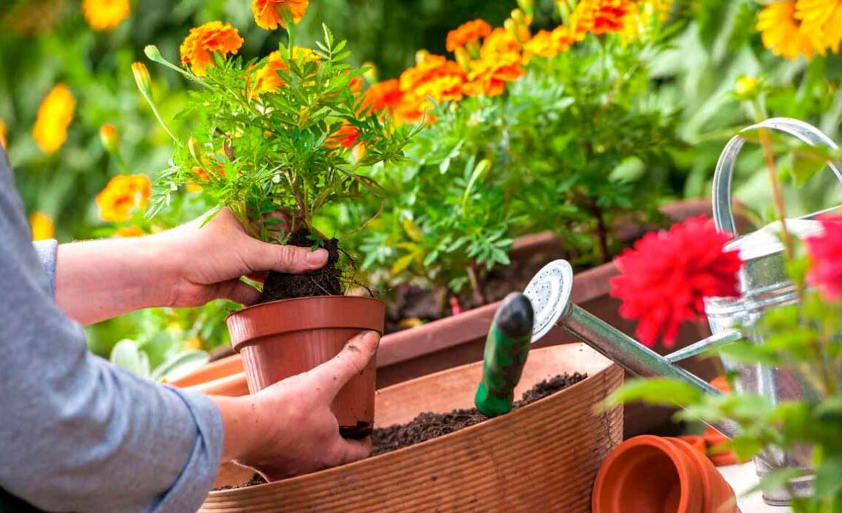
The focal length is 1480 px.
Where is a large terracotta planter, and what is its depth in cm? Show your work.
Pixel: (470, 454)
Edges: (204, 508), (621, 411)
Apparent span = √((621 - 204)² + (508 - 411)²) = 428 px
Physical span ≈ 33.8 cm
Depth = focal length × physical span / apparent span = 1480 × 33.8 / 428 = 116.9 cm
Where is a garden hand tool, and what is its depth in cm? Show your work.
Pixel: (505, 355)
Edges: (489, 416), (521, 293)
Apparent span = √((521 - 489)² + (416 - 293)²) = 127 px
Physical span ≈ 9.5 cm
Depth = focal length × physical span / apparent span = 1480 × 9.5 / 127 = 110.7 cm
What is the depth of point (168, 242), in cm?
136.1
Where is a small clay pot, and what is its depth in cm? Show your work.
Pixel: (310, 348)
Edges: (234, 313), (376, 378)
Apparent span = √((376 - 234)² + (378 - 313)²) = 156 px
Physical span ≈ 13.6 cm
Depth = focal length × physical span / apparent span = 1480 × 13.6 / 156 = 129.0 cm
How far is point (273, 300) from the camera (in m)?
1.309
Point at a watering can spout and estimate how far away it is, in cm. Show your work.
Pixel: (608, 336)
Edges: (527, 287), (738, 429)
Apparent span = √((738 - 527)² + (429 - 287)²) = 254 px
Physical span ≈ 20.1 cm
Depth = focal length × physical span / apparent span = 1480 × 20.1 / 254 = 117.1 cm
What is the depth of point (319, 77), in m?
1.298
